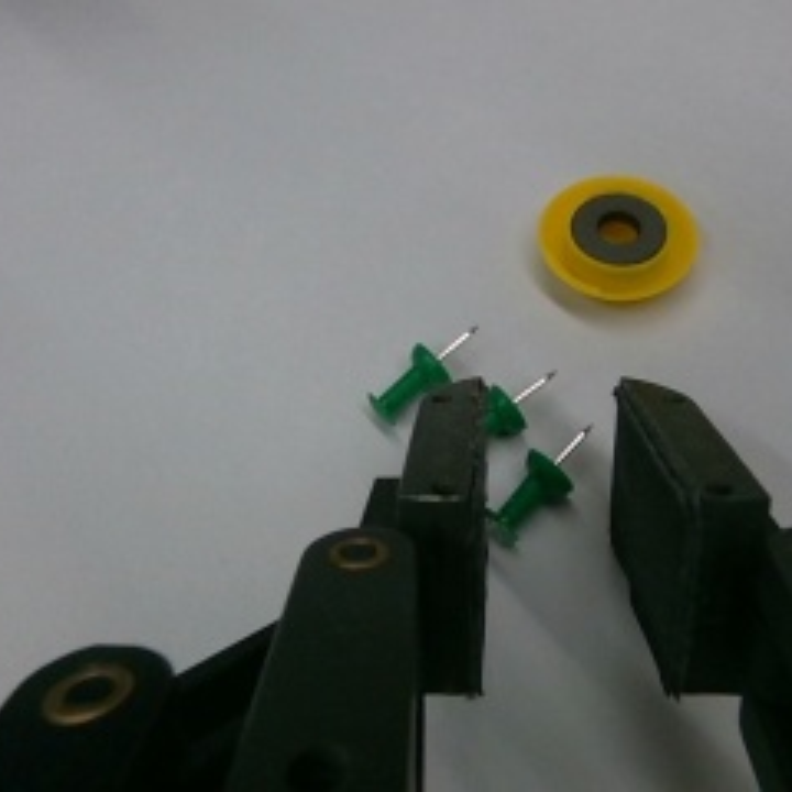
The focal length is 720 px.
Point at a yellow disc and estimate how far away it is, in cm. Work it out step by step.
Position in the image: (622, 239)
Edge pixels: (539, 237), (697, 237)
Size in pixels = 697 − 539 = 158 px
Real size ≈ 2.9 cm
Depth = focal length × real size / size in pixels = 720 × 2.9 / 158 = 13.2 cm
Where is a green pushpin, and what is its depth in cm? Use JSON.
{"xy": [430, 367], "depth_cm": 12.1}
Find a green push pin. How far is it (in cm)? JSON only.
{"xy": [503, 424], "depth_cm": 11.9}
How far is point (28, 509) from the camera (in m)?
0.116
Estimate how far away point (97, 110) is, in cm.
16.3
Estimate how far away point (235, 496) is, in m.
0.116
